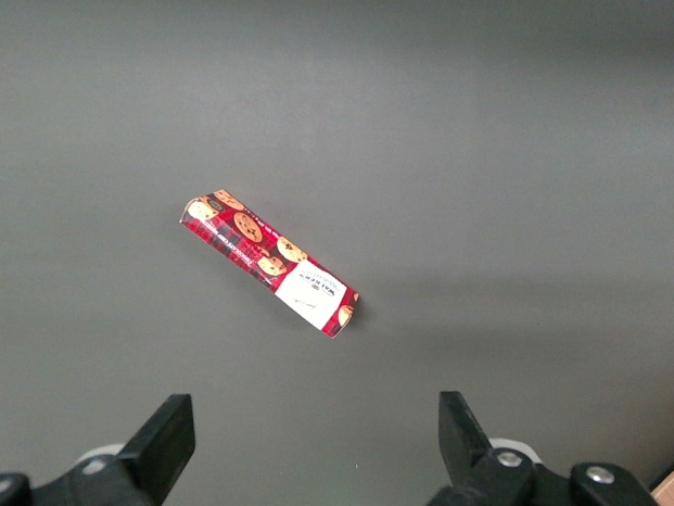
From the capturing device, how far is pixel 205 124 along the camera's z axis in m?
0.537

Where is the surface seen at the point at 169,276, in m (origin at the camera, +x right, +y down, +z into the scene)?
(-0.228, 0.032, 0.576)

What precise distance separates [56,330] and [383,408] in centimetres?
47.9

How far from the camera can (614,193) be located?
54.6cm

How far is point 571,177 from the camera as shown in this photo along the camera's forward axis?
542mm

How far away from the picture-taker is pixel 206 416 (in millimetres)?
637

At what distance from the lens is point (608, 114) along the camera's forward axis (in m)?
0.526

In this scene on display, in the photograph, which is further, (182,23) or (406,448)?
(406,448)

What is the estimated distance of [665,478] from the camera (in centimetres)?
62.7

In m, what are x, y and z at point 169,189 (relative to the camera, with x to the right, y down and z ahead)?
(-0.218, -0.083, 0.554)

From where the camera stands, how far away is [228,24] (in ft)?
1.682

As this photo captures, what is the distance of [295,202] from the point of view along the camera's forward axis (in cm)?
55.6

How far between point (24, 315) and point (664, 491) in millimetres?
973

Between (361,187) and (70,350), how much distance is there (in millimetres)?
472

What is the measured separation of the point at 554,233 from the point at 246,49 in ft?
1.510

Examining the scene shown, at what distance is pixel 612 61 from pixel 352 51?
12.59 inches

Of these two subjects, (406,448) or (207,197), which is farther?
(406,448)

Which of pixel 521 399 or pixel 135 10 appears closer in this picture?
pixel 135 10

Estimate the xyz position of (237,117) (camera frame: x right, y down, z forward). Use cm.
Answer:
(-12.6, -17.0, 53.5)

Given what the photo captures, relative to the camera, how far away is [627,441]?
0.622 meters

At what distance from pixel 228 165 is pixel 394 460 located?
0.497 m
